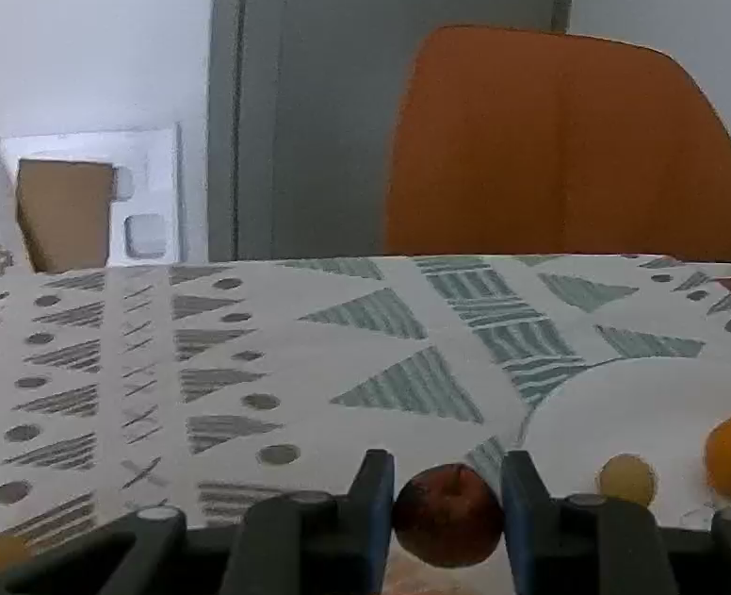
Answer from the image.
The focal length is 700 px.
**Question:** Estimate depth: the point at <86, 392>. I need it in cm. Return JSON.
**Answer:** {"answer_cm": 36}

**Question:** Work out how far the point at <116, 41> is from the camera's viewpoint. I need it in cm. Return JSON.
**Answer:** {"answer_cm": 149}

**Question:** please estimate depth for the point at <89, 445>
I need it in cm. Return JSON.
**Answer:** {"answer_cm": 32}

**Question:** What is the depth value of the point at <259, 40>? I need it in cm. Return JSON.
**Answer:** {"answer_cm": 156}

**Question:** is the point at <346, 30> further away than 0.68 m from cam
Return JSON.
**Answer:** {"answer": true}

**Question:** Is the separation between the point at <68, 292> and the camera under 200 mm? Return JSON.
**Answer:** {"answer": false}

